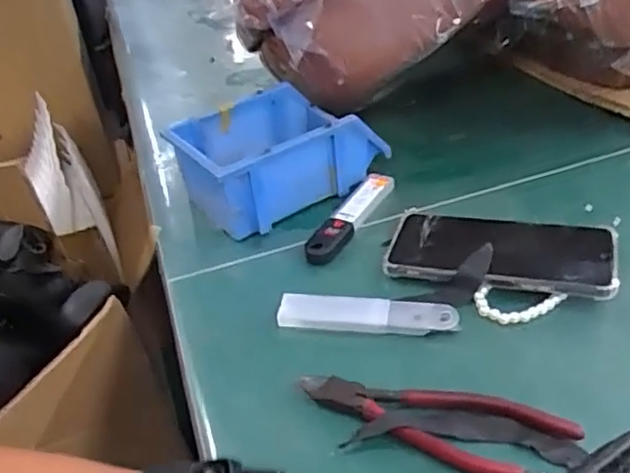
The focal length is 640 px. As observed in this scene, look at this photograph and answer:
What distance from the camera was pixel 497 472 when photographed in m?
0.35

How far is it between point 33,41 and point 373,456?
0.99 m

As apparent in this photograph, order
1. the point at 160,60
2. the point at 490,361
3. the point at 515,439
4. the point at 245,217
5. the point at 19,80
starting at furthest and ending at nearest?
the point at 19,80 → the point at 160,60 → the point at 245,217 → the point at 490,361 → the point at 515,439

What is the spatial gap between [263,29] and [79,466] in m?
0.45

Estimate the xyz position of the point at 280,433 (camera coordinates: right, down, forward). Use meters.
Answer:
(-0.022, 0.125, 0.404)

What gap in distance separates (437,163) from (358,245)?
0.516ft

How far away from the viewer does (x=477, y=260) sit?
476 millimetres

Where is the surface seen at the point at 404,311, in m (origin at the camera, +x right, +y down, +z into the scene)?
(0.064, 0.054, 0.455)

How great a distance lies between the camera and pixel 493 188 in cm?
58.5

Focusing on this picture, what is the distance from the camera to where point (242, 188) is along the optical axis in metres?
0.54

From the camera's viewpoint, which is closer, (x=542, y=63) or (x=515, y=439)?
(x=515, y=439)

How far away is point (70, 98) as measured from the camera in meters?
1.15

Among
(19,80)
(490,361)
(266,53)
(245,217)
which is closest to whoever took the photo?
(490,361)

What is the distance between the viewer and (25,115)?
1.15 m

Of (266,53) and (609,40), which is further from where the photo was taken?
(266,53)

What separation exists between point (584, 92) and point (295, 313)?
17.52 inches

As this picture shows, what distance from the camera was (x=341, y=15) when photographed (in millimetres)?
607

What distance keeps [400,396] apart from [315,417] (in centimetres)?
5.7

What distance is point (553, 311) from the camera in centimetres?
45.3

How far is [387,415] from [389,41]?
39.5cm

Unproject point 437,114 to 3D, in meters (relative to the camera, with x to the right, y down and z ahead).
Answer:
(0.138, -0.137, 0.718)

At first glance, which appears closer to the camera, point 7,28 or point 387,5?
point 387,5

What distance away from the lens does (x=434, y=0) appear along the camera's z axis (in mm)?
638
